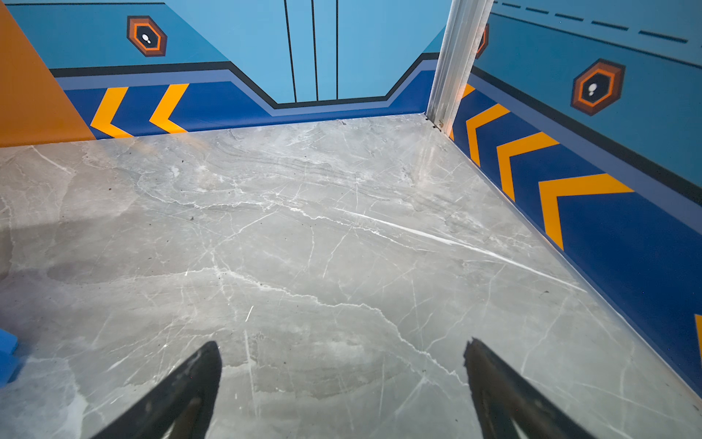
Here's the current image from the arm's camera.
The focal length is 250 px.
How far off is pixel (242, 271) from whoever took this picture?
215 mm
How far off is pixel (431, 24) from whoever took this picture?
389 mm
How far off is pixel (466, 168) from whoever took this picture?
328 mm
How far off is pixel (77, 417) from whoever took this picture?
146 mm
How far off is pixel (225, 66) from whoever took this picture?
371 mm
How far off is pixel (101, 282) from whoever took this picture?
205 mm
